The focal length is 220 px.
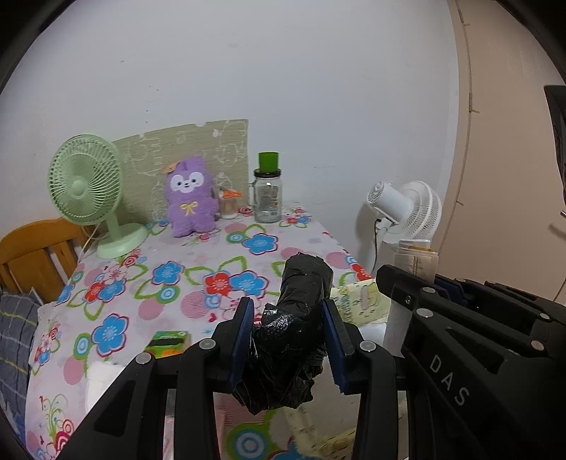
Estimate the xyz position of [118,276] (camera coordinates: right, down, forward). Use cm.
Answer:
(-37.5, 6.5, 38.2)

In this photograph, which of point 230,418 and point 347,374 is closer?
point 347,374

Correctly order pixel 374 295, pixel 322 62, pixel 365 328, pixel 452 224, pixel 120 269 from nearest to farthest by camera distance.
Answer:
pixel 374 295 < pixel 365 328 < pixel 120 269 < pixel 322 62 < pixel 452 224

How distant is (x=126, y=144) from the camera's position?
460mm

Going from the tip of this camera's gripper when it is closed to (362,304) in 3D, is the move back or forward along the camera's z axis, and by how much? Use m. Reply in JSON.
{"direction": "forward", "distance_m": 0.125}

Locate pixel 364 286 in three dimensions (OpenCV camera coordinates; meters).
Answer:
(0.094, 0.047, 0.245)

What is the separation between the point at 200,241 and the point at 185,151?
0.280 meters

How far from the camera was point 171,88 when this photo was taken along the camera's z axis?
1.409 feet

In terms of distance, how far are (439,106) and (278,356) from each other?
1.205 m

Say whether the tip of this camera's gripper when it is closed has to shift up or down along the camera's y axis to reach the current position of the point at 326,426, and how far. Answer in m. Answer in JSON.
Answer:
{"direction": "down", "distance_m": 0.159}

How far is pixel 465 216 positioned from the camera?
83.3 cm

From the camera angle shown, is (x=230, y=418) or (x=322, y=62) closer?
(x=230, y=418)

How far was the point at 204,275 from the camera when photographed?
40.1 cm

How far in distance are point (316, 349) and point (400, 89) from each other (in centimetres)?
96.7

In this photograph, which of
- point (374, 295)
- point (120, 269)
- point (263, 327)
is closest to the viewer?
point (263, 327)

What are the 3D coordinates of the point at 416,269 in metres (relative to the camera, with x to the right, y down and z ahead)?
(0.074, 0.013, 0.107)

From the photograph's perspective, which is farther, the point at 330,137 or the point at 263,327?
the point at 330,137

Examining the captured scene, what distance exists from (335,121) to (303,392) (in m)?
0.755

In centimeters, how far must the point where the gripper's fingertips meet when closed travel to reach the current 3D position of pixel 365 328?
21.1

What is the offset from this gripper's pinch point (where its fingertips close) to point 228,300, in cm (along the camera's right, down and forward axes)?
(-9.5, 5.5, 22.0)

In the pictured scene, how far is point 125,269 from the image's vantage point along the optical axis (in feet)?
1.323

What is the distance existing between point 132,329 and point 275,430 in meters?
0.267

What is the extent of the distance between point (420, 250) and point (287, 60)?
2.256 ft

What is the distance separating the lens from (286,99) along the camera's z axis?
1.820 feet

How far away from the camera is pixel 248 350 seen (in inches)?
3.56

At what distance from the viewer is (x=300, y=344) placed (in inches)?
3.62

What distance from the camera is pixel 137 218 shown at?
0.584 metres
